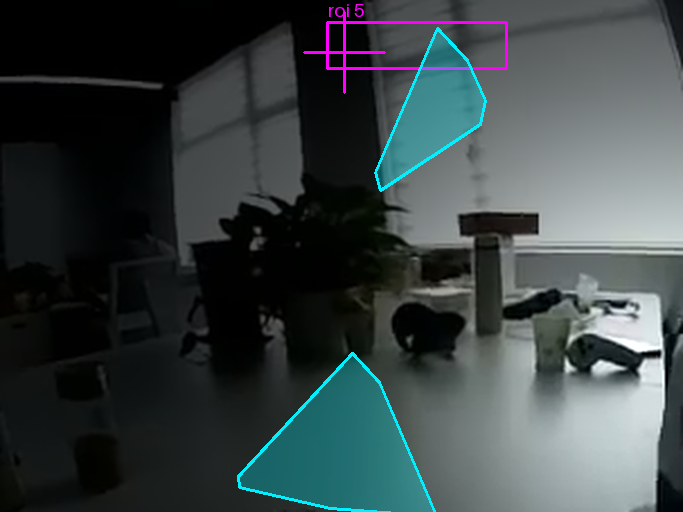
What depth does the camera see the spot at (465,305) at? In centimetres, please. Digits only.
109.6
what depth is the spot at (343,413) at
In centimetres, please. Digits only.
58.3
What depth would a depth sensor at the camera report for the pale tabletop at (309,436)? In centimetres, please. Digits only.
51.0
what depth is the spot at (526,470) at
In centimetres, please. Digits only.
38.7
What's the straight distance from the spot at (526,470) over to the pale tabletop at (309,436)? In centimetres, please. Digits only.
24.6
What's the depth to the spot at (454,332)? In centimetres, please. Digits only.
82.8
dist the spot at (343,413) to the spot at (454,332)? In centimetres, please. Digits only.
32.3
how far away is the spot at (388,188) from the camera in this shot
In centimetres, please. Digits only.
271.3
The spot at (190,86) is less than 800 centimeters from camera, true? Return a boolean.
true
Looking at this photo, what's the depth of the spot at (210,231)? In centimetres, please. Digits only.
389.1
